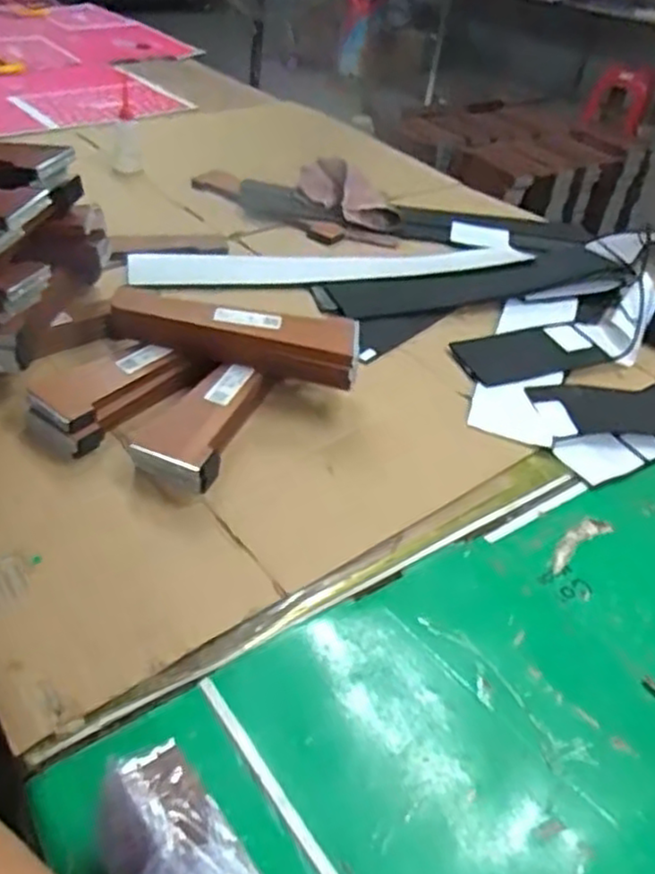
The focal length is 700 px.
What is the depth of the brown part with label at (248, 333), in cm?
86.7
